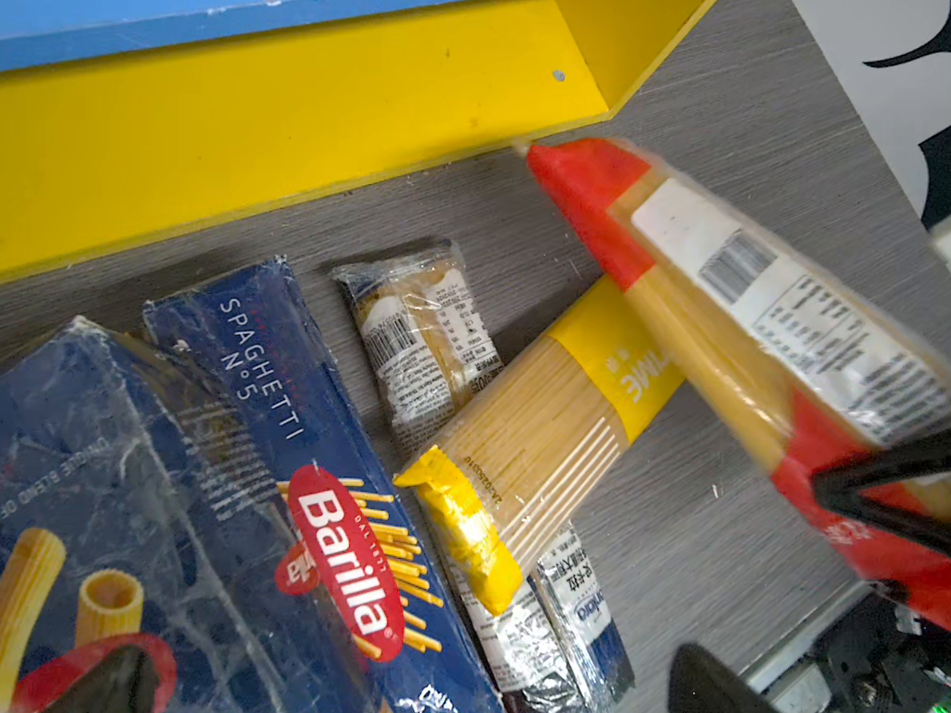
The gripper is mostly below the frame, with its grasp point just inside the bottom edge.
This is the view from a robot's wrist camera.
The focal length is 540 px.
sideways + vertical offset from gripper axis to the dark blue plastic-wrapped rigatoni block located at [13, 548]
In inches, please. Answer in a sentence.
Move the gripper 4.9 inches to the left and 1.5 inches down.
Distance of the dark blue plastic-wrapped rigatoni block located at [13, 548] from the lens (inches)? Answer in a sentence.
The depth of the dark blue plastic-wrapped rigatoni block located at [13, 548] is 6.8 inches.
